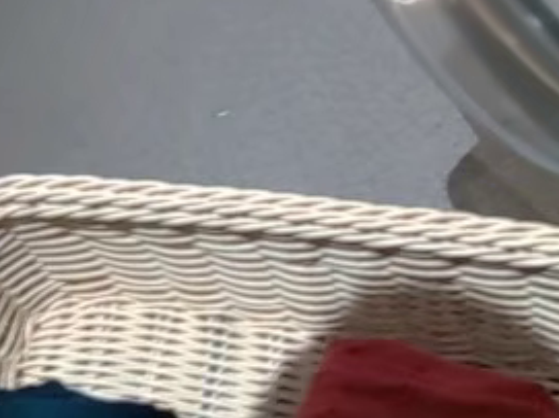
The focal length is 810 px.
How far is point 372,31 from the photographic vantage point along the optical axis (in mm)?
827

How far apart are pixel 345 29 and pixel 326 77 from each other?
0.067 m

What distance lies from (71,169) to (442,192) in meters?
0.390

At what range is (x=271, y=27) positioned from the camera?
2.870 feet

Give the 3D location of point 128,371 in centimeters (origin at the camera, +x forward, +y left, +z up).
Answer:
(30.7, 5.7, -6.1)

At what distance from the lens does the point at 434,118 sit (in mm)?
744

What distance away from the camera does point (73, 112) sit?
894 mm

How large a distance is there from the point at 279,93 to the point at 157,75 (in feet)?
0.504

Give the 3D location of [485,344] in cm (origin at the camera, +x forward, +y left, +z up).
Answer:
(26.5, -6.7, -4.4)

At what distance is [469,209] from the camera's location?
0.670 m

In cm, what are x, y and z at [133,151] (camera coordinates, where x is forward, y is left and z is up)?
(83.5, 15.2, 6.0)

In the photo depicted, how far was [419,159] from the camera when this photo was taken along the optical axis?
2.371 feet

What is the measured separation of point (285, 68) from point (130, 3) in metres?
0.257

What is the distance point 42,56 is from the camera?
96.5 cm

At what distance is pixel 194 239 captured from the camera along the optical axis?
0.272m

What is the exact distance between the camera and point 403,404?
25.1cm
